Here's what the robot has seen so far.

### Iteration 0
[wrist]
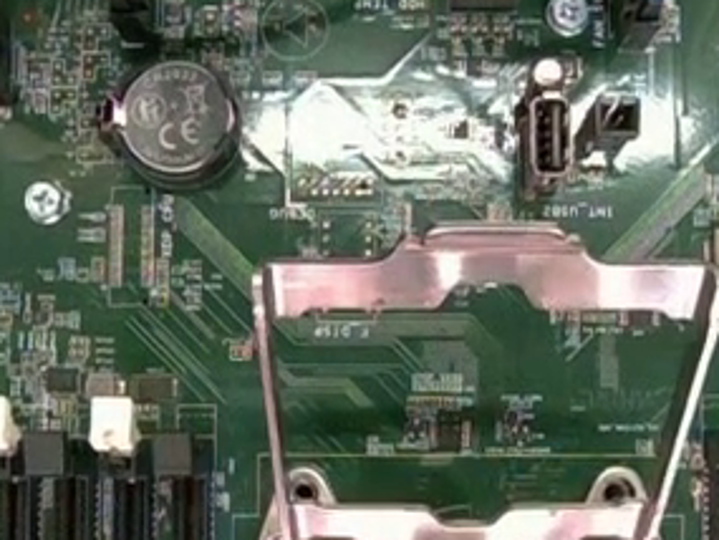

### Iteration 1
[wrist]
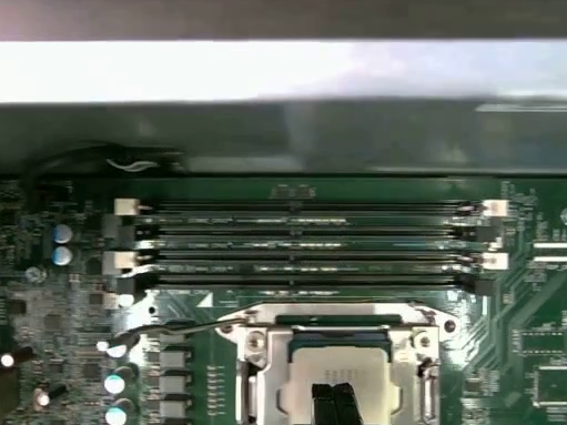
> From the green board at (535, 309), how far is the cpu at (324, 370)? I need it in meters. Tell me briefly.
Close to 0.09 m.
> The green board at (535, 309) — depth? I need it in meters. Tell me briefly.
0.18 m, roughly.
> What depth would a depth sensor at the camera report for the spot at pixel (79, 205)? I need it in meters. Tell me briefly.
0.19 m, roughly.
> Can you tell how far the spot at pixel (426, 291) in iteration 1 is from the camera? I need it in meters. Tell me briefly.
I'd say 0.18 m.
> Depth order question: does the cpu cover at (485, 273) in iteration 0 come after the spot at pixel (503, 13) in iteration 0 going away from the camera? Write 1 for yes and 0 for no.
0
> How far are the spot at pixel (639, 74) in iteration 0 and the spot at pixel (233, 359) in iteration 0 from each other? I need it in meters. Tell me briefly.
It comes to 0.09 m.
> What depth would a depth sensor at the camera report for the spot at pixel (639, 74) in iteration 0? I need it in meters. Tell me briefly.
Somewhere near 0.19 m.
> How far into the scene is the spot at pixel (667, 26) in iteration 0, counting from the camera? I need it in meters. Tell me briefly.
Maybe 0.19 m.
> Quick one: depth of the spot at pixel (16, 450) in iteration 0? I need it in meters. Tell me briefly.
0.16 m.
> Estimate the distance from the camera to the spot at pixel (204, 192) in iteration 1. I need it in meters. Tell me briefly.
Somewhere near 0.19 m.
